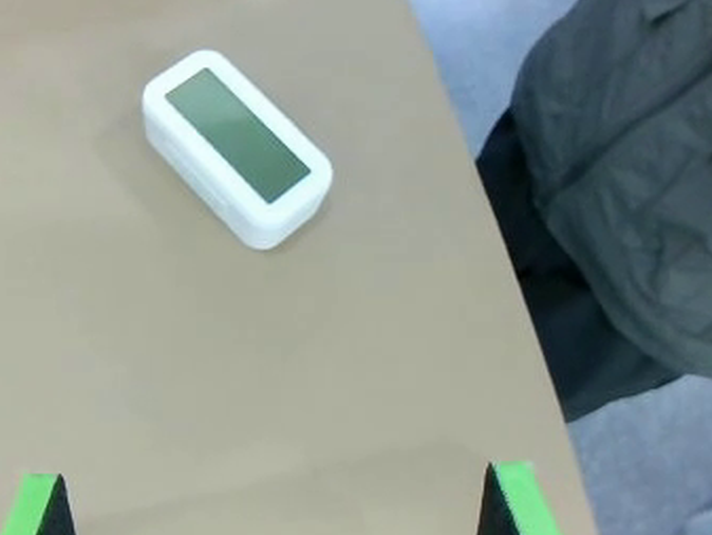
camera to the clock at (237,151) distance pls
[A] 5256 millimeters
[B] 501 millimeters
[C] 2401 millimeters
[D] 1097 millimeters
[B]
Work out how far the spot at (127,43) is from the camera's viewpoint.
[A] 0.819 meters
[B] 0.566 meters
[B]
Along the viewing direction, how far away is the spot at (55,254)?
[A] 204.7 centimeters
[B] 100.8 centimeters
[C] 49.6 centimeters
[C]
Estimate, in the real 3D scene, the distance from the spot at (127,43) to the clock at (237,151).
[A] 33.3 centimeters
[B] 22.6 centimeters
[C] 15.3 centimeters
[C]
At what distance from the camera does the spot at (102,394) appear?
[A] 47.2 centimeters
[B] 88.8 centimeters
[A]
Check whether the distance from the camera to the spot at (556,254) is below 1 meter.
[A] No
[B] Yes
[B]
